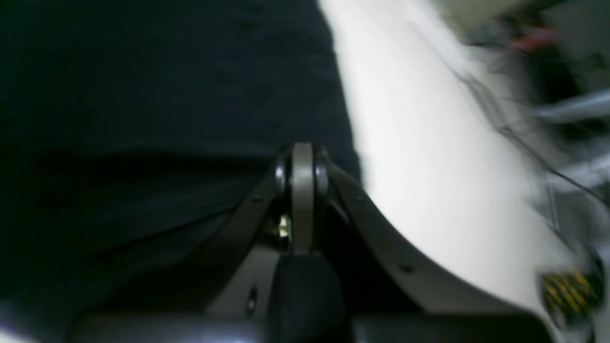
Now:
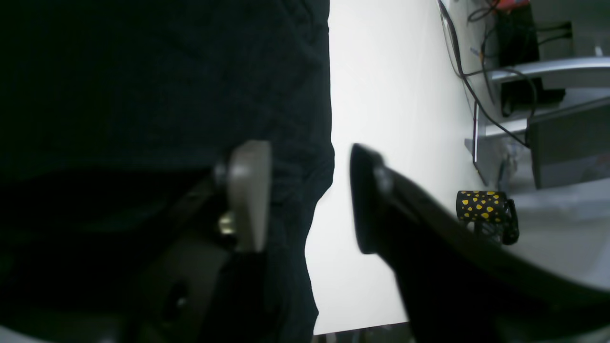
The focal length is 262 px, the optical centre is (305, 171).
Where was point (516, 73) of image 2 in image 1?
[563, 108]
